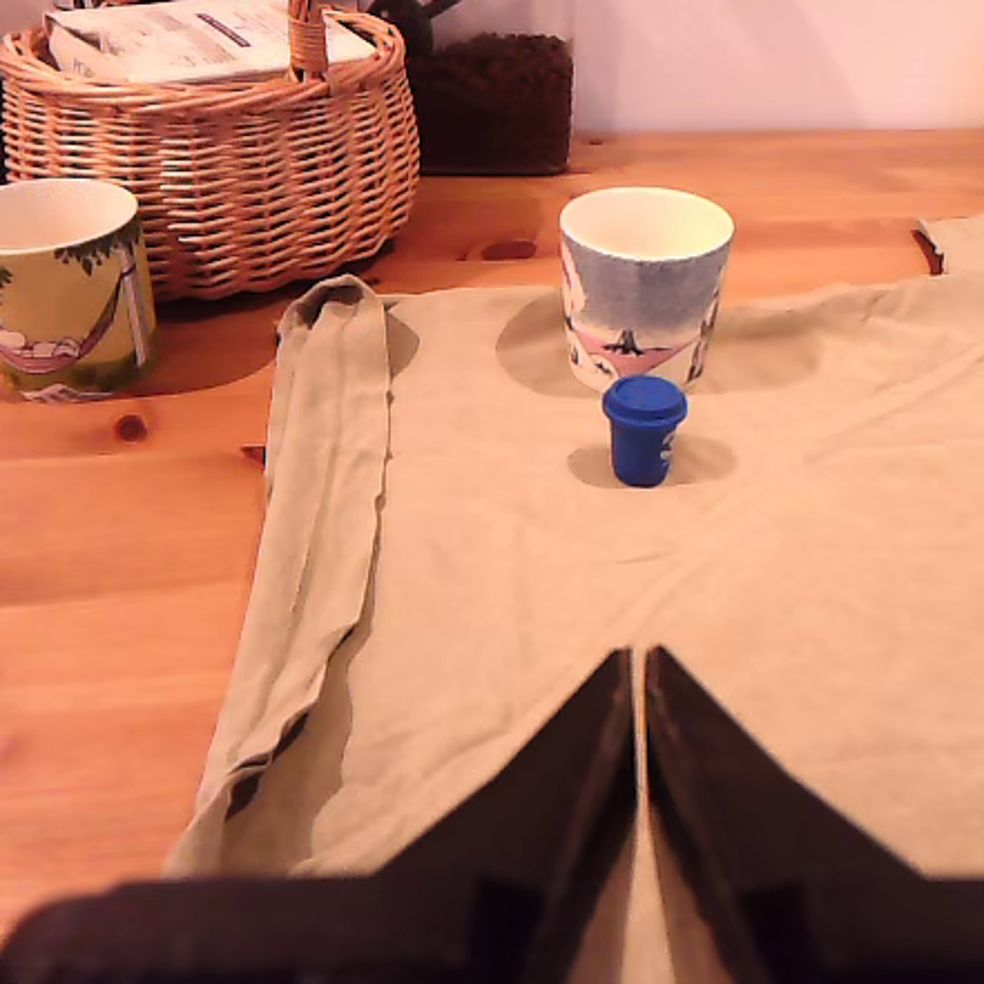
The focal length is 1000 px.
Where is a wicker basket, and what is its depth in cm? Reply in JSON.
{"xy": [268, 181], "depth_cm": 50.6}
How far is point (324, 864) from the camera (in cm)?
28.9
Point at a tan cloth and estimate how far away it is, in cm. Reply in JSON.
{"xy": [969, 538], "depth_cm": 41.9}
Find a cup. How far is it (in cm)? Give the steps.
Location: (45, 257)
Endpoints: (11, 183), (41, 397)
Size in the image = sqrt((41 - 11)^2 + (397 - 183)^2) = 216 px
True size: about 9.9 cm
Distance = focal length * true size / size in the image = 1000 * 9.9 / 216 = 45.8 cm
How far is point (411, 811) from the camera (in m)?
0.304
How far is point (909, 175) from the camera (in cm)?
76.3
